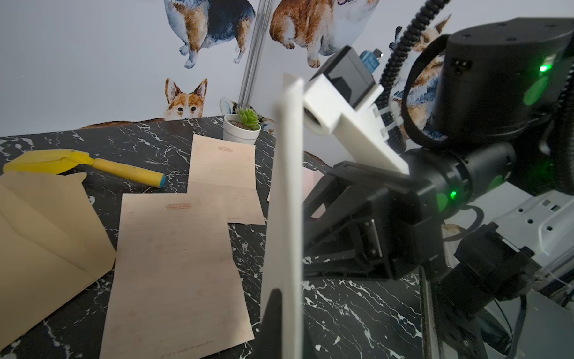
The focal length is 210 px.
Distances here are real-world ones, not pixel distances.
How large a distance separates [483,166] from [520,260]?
0.257m

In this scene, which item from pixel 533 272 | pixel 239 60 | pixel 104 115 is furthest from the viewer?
pixel 239 60

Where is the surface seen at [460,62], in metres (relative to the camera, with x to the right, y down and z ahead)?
(0.109, -0.069, 0.136)

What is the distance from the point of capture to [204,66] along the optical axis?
0.641 m

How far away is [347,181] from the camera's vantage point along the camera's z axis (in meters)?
0.165

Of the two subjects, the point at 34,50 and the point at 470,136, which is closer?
the point at 470,136

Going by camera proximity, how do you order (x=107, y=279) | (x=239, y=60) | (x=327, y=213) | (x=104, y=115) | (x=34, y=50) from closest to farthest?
(x=327, y=213) < (x=107, y=279) < (x=34, y=50) < (x=104, y=115) < (x=239, y=60)

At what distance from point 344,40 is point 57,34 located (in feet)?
2.155

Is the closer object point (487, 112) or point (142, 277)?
point (487, 112)

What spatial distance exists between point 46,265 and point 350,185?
0.322 meters

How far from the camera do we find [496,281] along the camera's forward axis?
31.7cm

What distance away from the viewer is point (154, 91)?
0.550 m

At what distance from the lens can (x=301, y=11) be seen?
0.681 metres

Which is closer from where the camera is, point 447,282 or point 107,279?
point 107,279

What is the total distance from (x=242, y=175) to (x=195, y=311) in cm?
27.1

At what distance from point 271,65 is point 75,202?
2.279 feet

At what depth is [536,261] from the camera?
0.293 m

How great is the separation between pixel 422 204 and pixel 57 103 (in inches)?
24.00

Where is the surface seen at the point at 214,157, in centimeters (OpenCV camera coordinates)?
(-15.5, -4.4, 45.6)

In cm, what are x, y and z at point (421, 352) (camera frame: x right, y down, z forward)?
(19.0, 22.9, 30.5)

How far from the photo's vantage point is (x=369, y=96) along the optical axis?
5.34 inches

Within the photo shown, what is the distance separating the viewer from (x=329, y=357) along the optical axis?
25.7cm

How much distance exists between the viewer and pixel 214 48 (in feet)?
2.124
